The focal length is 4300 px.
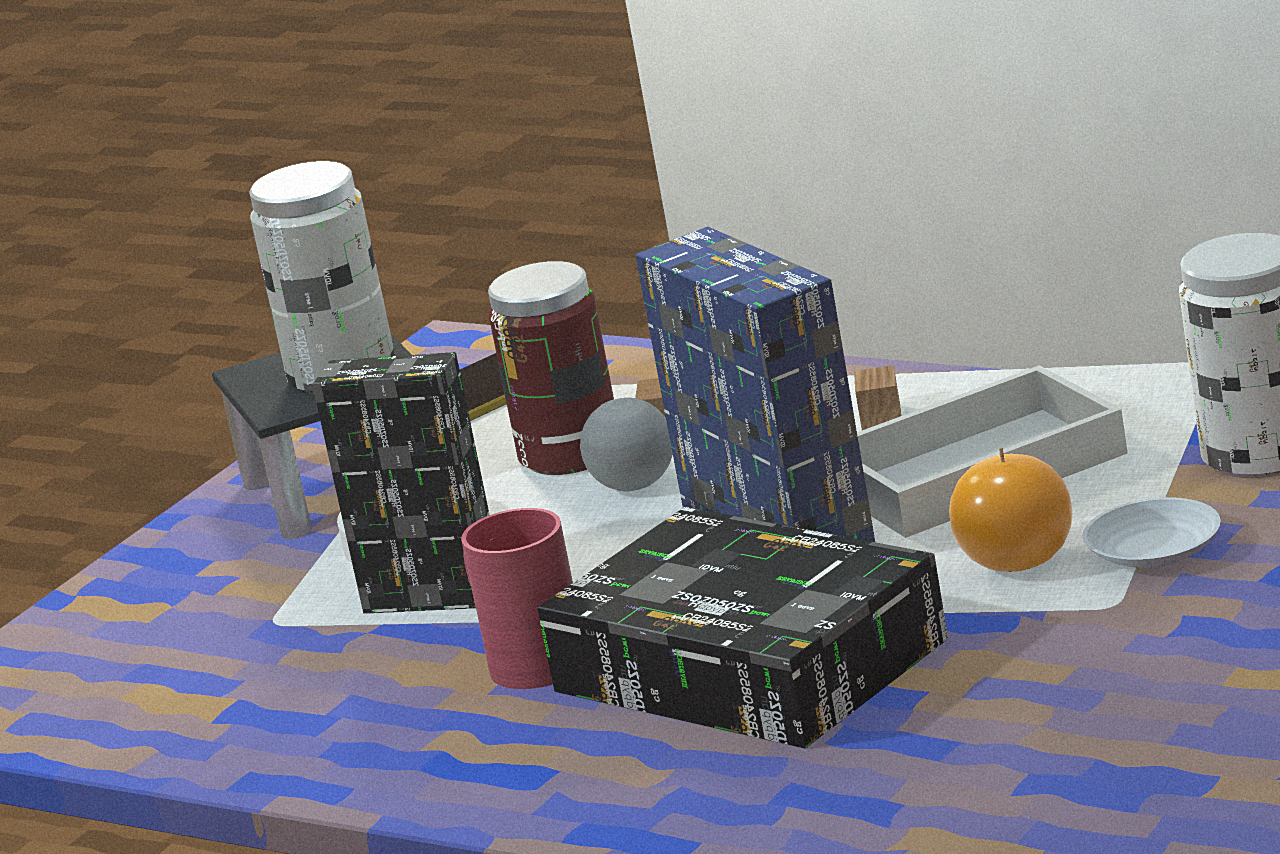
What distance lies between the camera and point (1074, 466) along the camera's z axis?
2961 millimetres

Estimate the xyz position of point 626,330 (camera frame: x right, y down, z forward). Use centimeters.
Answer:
(-1.7, -12.0, 532.3)

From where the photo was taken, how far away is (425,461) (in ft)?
9.487

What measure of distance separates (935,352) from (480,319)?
1.870 m

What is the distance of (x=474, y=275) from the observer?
5587mm

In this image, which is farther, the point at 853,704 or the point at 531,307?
the point at 531,307

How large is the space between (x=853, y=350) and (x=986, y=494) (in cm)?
88.0

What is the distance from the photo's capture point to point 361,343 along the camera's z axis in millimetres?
3072

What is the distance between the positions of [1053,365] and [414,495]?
0.833m

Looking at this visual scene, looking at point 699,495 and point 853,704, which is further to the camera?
point 699,495

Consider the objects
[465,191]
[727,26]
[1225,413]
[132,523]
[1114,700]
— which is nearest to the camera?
[1114,700]

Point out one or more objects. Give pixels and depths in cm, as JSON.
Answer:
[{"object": "tray", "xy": [972, 433], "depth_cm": 304.2}]

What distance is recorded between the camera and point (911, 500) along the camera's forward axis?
9.546 feet

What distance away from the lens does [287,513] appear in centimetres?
308.4

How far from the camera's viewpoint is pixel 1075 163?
11.380 feet

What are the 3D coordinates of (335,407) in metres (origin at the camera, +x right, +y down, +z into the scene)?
(-0.205, -0.013, 2.890)

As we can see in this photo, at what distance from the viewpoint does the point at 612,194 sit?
577.4cm

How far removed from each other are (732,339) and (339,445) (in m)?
0.279
